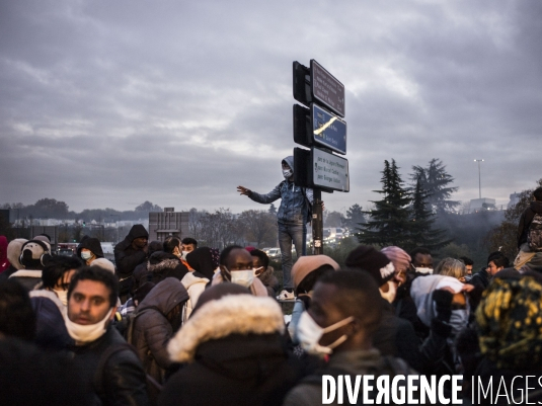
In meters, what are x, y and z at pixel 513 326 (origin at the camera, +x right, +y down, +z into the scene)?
(1.13, 0.58, 2.34)

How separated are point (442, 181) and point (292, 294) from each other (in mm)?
54219

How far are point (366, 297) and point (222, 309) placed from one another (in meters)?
0.70

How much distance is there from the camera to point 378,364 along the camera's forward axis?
210 centimetres

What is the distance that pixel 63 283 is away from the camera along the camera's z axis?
4.12 m

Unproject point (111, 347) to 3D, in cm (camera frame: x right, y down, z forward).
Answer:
(-90, 82, 287)

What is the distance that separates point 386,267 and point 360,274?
1.34 m

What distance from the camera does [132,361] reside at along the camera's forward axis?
2.85 meters

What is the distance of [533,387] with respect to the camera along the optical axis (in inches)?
96.8

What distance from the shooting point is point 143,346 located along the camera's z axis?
3.93 metres

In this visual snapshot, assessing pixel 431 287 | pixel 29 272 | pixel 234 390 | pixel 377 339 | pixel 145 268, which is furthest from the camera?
pixel 145 268

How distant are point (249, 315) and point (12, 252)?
185 inches

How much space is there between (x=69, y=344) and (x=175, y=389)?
44.5 inches

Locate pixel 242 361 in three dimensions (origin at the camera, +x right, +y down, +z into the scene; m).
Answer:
(-0.13, 0.73, 2.31)

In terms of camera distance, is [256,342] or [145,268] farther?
[145,268]

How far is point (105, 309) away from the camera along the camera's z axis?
3177 mm

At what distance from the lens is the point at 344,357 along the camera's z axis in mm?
2099

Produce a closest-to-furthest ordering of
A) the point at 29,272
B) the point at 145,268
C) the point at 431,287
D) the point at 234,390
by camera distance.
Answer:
the point at 234,390 → the point at 431,287 → the point at 29,272 → the point at 145,268

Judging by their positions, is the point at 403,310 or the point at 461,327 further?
the point at 403,310

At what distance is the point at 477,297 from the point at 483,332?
99 cm

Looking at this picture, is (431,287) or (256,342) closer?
(256,342)

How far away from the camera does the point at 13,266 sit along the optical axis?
6362 mm

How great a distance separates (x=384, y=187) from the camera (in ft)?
110
